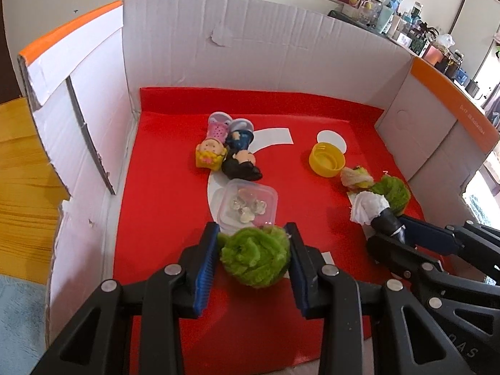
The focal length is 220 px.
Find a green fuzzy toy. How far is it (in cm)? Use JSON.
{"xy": [255, 255], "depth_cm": 8.6}
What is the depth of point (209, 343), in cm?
8.6
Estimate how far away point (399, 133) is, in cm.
20.1
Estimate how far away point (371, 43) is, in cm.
15.7
